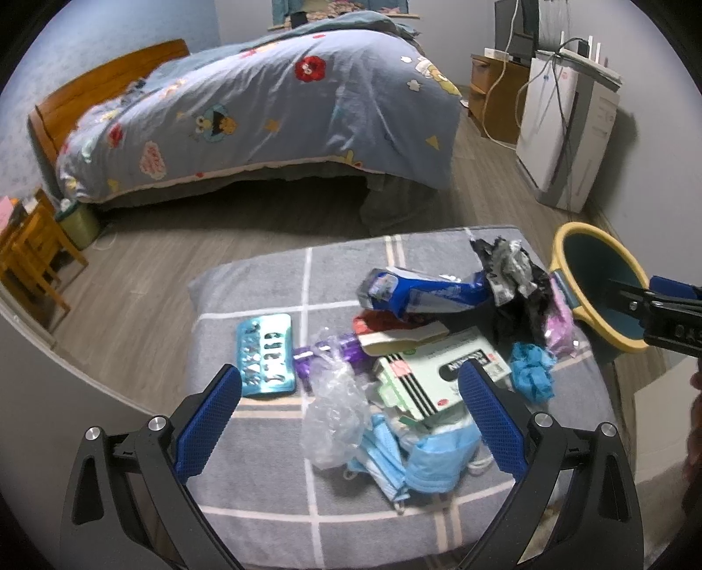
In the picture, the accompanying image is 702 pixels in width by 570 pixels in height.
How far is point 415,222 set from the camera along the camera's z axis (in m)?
0.77

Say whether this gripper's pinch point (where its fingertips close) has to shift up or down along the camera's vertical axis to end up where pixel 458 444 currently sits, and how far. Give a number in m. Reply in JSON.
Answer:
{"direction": "down", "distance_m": 0.082}

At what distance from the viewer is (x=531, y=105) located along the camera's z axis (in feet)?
2.41

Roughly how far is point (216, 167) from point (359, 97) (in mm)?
473

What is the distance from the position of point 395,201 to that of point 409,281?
55.1 cm

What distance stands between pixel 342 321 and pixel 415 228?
518mm

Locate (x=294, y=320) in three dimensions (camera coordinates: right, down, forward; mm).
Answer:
(-69, 38, 322)

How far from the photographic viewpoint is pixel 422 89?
448mm

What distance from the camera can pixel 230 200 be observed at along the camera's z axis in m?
0.93

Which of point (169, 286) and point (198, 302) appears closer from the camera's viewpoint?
point (198, 302)

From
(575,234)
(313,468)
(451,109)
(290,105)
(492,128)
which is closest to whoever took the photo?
(313,468)

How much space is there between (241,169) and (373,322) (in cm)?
65.3

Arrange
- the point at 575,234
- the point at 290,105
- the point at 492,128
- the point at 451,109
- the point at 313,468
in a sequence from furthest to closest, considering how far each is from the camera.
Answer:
1. the point at 492,128
2. the point at 290,105
3. the point at 451,109
4. the point at 575,234
5. the point at 313,468

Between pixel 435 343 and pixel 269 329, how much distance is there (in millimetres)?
190

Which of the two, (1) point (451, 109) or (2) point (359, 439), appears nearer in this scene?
(2) point (359, 439)

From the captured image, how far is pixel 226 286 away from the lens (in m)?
0.36

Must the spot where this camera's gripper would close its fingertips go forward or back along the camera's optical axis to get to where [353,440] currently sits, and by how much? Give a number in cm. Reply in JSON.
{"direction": "forward", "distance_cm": 4.9}

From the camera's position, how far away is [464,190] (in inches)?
34.23

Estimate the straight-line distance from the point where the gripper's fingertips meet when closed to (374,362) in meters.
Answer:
0.13

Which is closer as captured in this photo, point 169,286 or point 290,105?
point 290,105

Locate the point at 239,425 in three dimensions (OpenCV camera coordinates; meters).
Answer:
(-0.118, 0.145, 0.242)

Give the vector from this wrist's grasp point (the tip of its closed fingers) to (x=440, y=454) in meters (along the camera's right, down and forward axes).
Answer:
(0.064, 0.083, 0.029)

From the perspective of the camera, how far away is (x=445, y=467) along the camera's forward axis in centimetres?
15.9

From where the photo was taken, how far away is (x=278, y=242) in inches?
29.49

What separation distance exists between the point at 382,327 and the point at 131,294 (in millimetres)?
864

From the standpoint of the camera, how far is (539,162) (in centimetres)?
78.6

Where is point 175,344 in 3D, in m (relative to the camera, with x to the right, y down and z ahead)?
(-0.440, 0.138, 0.562)
